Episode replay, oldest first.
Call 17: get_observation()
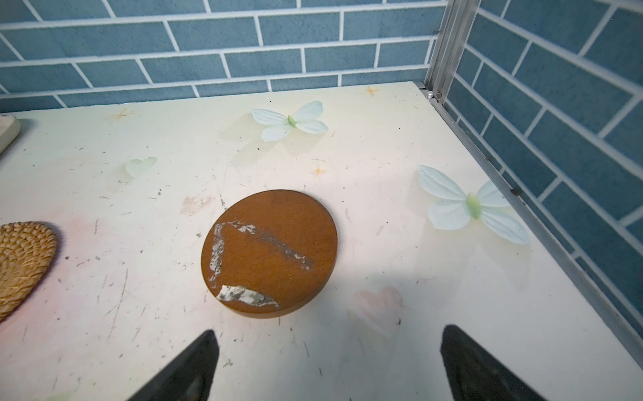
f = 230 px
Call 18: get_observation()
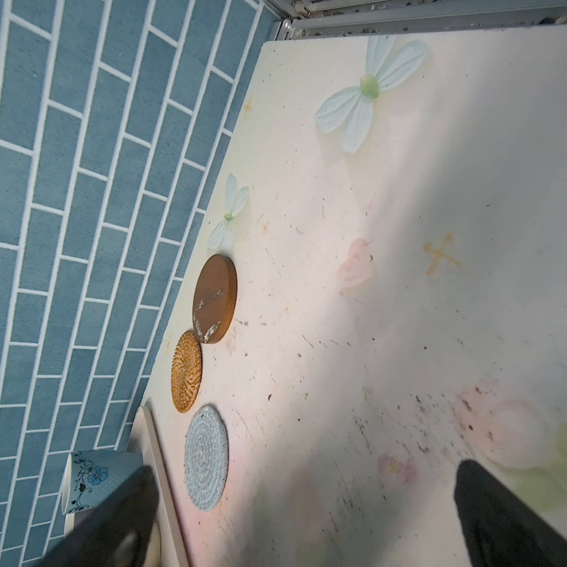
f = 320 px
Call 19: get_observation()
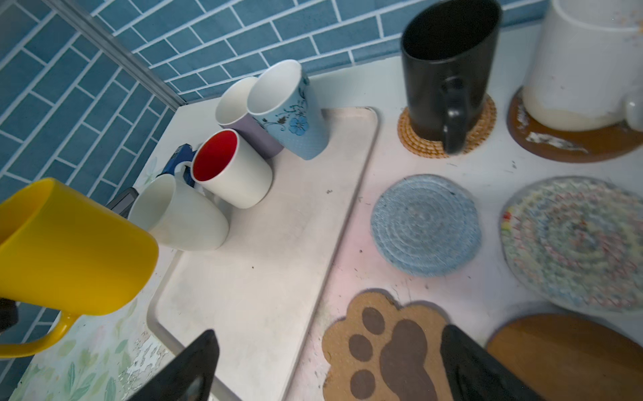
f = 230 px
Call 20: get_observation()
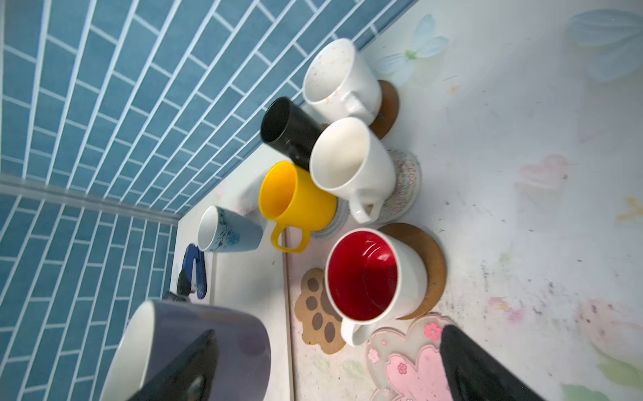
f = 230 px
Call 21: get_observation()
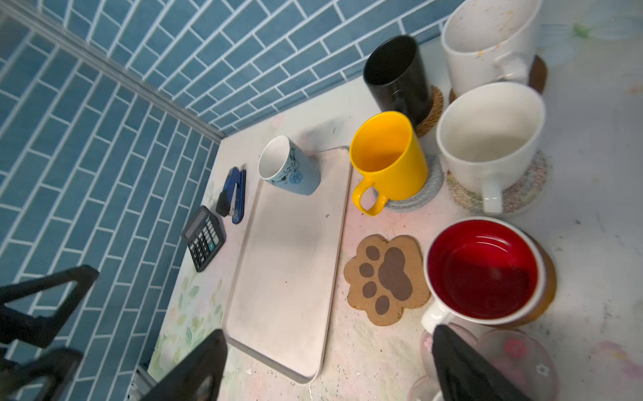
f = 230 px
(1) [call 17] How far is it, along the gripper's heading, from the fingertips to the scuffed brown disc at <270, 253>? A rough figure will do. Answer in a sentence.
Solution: Along the gripper's pointing direction, the scuffed brown disc at <270, 253> lies ahead of the fingertips by 87 mm.
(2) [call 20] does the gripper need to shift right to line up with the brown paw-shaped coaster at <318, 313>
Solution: no
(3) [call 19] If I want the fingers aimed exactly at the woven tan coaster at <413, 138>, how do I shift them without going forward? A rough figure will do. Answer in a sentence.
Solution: To point right at the woven tan coaster at <413, 138>, I need to shift 113 mm to the right and 34 mm up.
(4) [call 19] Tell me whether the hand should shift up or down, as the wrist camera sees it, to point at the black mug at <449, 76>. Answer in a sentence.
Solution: In the camera picture, the vertical way to aim at the black mug at <449, 76> is up.
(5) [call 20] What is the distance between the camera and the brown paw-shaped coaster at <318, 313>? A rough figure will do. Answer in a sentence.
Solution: Measured from the camera, the brown paw-shaped coaster at <318, 313> is 345 mm away.
